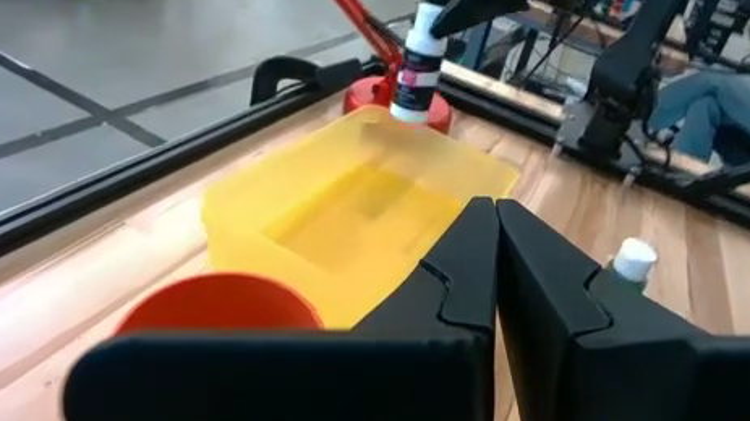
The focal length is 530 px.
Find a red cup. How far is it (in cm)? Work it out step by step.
Location: (216, 300)
Opposite edges: (139, 305), (305, 300)
Size in the image = √((305 − 139)² + (305 − 300)²) = 166 px
Actual size ≈ 7.2 cm
Depth = focal length × actual size ÷ size in the image = 530 × 7.2 ÷ 166 = 23.0 cm
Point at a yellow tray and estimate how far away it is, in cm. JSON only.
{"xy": [328, 217], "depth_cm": 50.0}
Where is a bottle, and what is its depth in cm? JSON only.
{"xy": [632, 263], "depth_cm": 42.1}
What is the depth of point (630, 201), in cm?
68.7
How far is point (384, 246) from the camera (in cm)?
48.4
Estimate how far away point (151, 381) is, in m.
0.04
